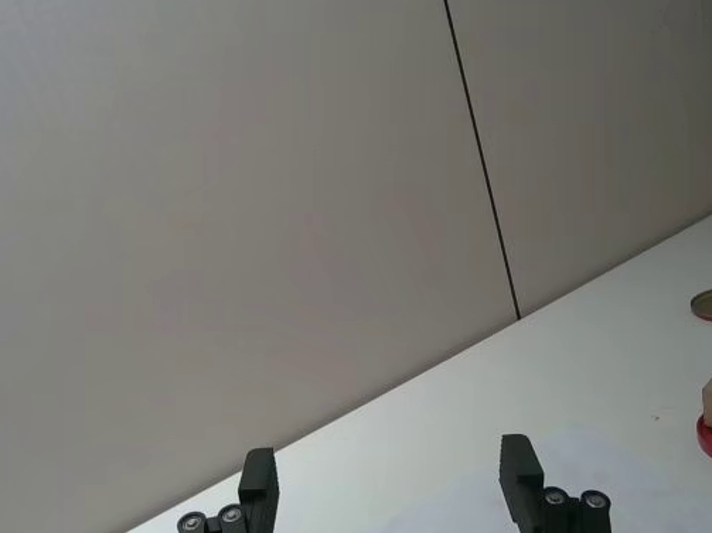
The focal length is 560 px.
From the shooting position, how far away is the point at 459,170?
55.5 cm

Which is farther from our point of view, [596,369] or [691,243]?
[691,243]

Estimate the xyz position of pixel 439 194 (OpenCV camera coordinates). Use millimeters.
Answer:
(82, -71, 548)

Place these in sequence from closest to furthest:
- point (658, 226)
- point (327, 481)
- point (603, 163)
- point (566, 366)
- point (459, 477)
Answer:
point (459, 477), point (327, 481), point (566, 366), point (603, 163), point (658, 226)

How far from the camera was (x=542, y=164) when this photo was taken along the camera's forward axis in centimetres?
60.2

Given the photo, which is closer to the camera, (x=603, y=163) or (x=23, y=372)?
(x=23, y=372)

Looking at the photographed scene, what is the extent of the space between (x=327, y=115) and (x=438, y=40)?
0.447 ft

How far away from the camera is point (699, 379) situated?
16.78 inches

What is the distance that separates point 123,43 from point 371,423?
14.39 inches

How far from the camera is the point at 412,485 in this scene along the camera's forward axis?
405 millimetres

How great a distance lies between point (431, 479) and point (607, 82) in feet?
1.590

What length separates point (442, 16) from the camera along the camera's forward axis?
0.524 m

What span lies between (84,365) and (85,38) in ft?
0.790

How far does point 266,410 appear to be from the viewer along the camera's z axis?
49.6 cm

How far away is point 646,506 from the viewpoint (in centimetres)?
32.6

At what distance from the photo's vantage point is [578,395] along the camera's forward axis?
0.453m

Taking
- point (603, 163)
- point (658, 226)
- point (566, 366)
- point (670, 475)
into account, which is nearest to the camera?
point (670, 475)

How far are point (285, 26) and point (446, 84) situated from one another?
6.50 inches

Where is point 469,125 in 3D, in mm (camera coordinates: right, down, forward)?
(112, -140, 553)

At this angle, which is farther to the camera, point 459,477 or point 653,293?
point 653,293

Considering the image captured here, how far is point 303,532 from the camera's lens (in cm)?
38.9

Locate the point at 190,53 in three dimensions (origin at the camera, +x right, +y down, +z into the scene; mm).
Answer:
(-128, -165, 431)

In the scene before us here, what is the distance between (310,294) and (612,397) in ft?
0.865
